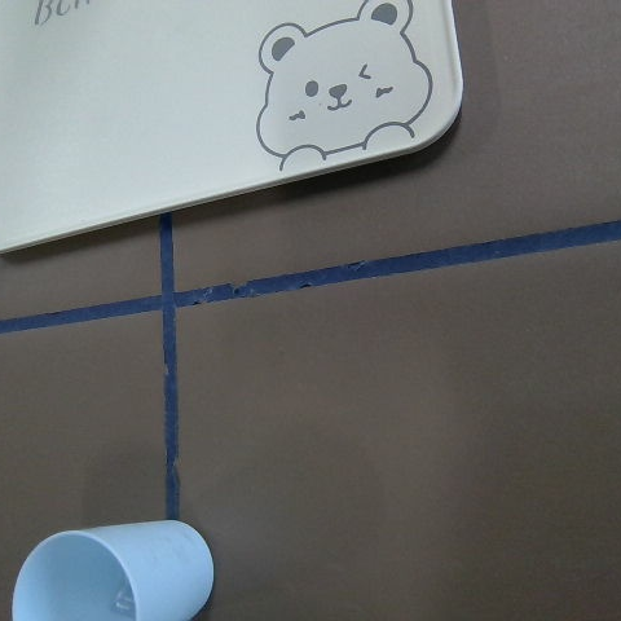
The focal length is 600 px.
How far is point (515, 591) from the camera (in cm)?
29.4
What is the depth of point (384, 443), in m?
0.327
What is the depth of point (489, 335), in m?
0.315
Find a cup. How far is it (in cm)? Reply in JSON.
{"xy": [149, 569], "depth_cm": 29.2}
